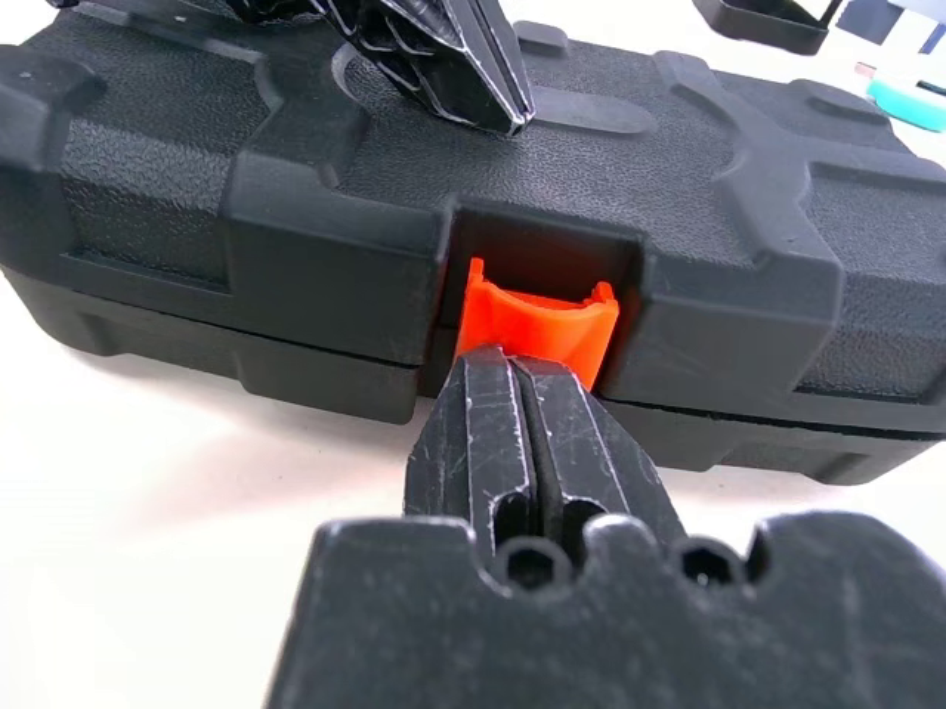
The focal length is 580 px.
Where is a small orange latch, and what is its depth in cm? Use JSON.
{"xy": [541, 316], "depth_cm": 9.6}
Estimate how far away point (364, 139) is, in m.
0.116
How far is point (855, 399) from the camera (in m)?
0.118
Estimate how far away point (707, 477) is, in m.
0.141
